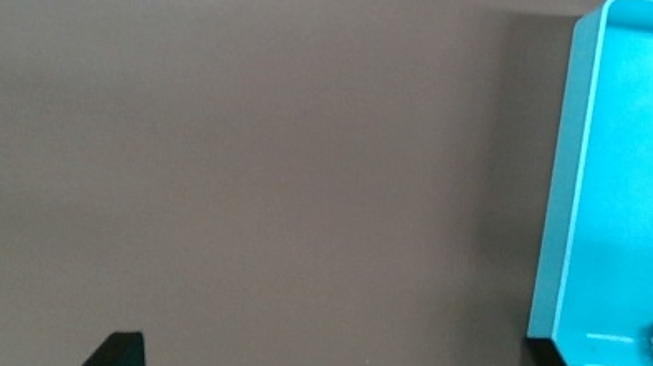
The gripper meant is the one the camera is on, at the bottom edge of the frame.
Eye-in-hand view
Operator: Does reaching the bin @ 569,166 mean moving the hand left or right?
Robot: Right.
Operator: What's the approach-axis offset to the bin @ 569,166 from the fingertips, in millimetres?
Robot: 309 millimetres.
